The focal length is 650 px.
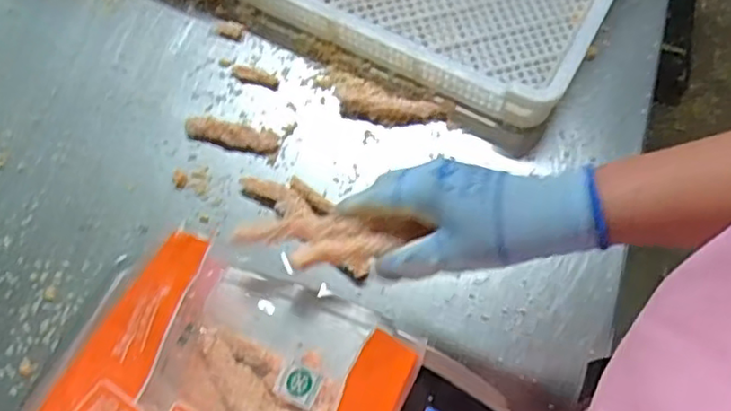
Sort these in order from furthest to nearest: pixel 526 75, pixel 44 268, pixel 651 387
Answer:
pixel 526 75, pixel 44 268, pixel 651 387

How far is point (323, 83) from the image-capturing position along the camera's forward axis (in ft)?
2.252

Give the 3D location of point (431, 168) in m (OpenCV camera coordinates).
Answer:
(0.043, -0.025, 0.428)

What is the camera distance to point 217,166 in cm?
65.1

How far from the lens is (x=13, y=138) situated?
2.187 ft

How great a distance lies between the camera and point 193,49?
70.5 cm

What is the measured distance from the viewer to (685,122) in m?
1.662

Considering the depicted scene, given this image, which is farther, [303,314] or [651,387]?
[303,314]

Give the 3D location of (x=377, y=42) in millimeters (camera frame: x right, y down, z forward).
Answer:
(13, -169, 674)

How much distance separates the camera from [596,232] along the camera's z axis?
1.292 ft

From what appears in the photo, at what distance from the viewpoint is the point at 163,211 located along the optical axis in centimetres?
63.3

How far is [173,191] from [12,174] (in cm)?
16.8

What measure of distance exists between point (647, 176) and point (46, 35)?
0.631 m

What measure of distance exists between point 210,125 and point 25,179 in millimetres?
192

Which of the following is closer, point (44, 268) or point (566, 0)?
point (44, 268)

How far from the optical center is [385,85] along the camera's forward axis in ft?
2.227

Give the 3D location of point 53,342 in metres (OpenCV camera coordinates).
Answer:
(-0.284, 0.125, 0.592)

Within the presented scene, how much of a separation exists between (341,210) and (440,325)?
177mm

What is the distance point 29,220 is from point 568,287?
0.518 metres

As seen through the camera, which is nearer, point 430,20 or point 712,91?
point 430,20

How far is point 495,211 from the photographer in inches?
15.91

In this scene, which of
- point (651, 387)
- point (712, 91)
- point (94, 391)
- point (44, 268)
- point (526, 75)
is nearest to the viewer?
point (651, 387)

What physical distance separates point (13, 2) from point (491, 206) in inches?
24.50
